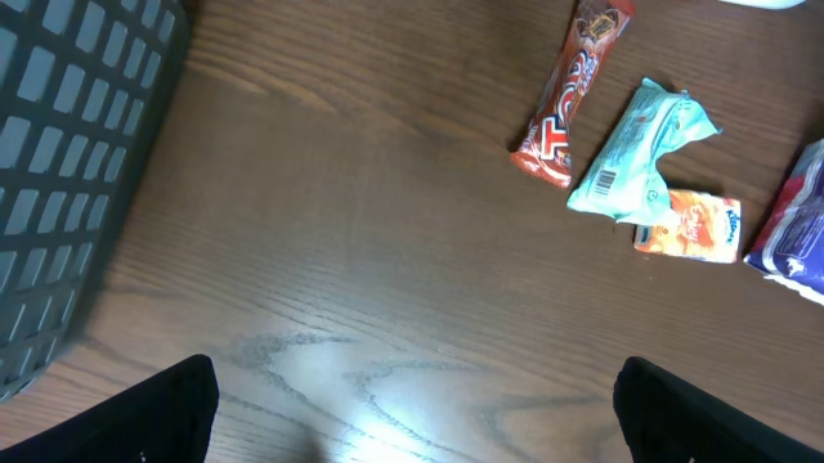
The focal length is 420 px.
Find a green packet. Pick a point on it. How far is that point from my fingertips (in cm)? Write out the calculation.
Where the fingertips would meet: pixel (411, 380), depth ≈ 9.5 cm
Green packet: pixel (622, 192), depth ≈ 33.2 cm
Ahead = object depth − fingertip depth = 33.2 − 9.5 = 23.7 cm
Right of the fingertips ≈ 16.6 cm
Down from the fingertips ≈ -6.6 cm
Distance = √(ahead² + right² + down²) = √(23.7² + 16.6² + (-6.6)²) = 29.7 cm
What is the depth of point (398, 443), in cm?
36.0
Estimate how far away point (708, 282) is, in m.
0.366
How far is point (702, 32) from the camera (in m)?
0.365
